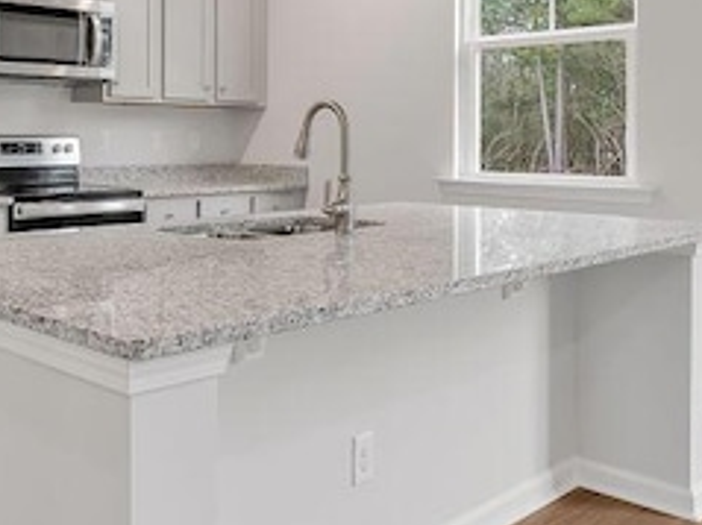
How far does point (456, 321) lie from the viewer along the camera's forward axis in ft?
8.60

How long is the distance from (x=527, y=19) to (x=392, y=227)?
7.35 feet

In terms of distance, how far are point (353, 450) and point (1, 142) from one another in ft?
9.18

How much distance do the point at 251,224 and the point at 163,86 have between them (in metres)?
2.42

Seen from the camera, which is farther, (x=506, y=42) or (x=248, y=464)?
(x=506, y=42)

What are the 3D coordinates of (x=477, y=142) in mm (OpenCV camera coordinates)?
(612, -626, 4880)

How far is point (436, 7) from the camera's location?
4.81 m

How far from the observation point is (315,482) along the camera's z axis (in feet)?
7.15

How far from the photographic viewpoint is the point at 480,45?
15.6 feet

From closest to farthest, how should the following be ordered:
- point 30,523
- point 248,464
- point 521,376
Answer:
point 30,523 < point 248,464 < point 521,376

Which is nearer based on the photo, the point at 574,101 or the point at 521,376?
the point at 521,376

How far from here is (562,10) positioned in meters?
4.53

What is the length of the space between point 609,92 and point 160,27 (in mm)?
2255

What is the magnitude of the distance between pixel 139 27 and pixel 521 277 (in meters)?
3.27

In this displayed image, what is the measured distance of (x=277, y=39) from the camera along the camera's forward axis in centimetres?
549

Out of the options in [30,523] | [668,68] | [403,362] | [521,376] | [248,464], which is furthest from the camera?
[668,68]

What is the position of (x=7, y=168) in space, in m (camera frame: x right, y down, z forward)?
(-1.69, -0.46, 4.30)

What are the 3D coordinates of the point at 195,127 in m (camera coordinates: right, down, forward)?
(-0.95, -0.83, 5.54)

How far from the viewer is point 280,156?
565 centimetres

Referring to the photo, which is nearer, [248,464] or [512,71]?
[248,464]

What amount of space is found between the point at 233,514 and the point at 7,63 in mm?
2823

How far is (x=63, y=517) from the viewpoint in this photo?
1.44 metres

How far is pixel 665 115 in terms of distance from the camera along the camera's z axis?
13.9 ft
